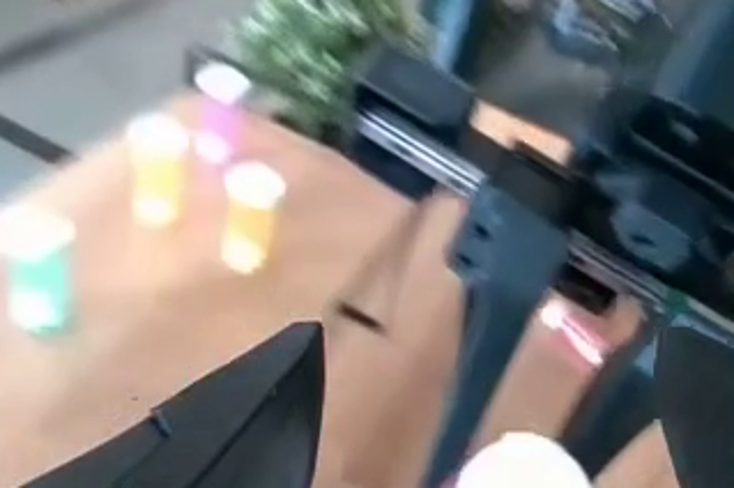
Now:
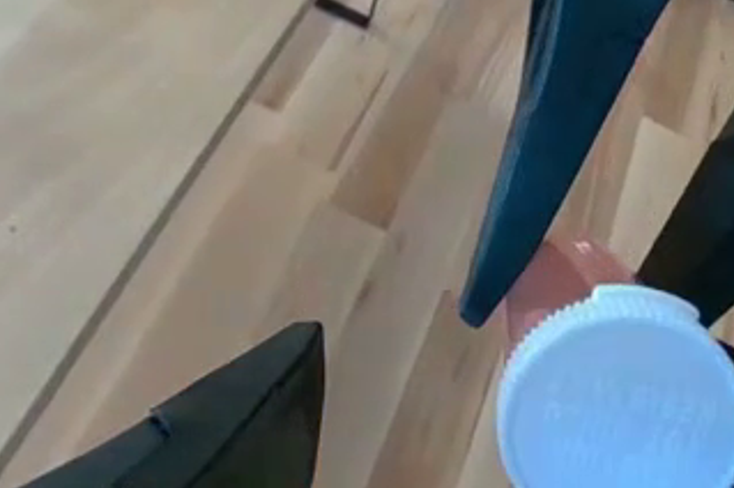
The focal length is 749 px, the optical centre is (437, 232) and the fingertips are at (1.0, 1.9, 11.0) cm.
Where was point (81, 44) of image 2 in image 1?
[169, 337]
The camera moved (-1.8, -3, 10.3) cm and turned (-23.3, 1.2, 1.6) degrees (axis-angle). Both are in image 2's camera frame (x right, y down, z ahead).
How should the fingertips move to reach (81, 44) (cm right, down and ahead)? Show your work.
Match in image 1: (169, 337)
Lens distortion: small
Without the rotation = (169, 337) rotated by (23.3, -1.2, -1.6) degrees = (143, 35)
Parallax in x = 143 - 81 = 62 px
Pixels from centre = 143 - 437 = -294 px
Depth = (focal length * move right - pixels from centre * move ahead) / parallax = (749 * (-1.8) - (-294) * 10.3) / 62 = (-1348.2 - (-3028.2)) / 62 = 1680 / 62 = 27.1 cm
Right of the camera = (x - centre x) * depth / focal length = (81 - 437) * 27.1 / 749 = -12.9 cm
Down from the camera = (y - centre y) * depth / focal length = (44 - 232) * 27.1 / 749 = -6.8 cm
Offset = (right, down, depth) - fingertips = (-12.9, -6.8, 27.1) - (1.0, 1.9, 11.0) = (-13.9, -8.7, 16.1) cm
Between the fingers? no
